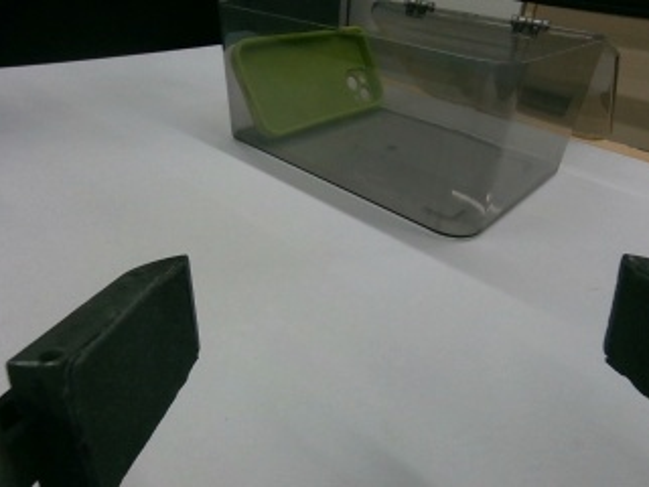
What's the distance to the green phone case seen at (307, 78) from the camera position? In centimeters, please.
The depth is 27.4 cm.
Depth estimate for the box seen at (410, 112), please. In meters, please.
The depth is 0.230 m.
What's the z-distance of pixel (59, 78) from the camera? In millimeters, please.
487 mm from the camera.
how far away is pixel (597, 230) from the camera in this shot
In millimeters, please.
Somewhere near 264 mm.
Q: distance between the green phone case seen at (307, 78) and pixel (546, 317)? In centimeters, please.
Best guess: 19.4 cm.
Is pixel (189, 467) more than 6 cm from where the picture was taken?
Yes.
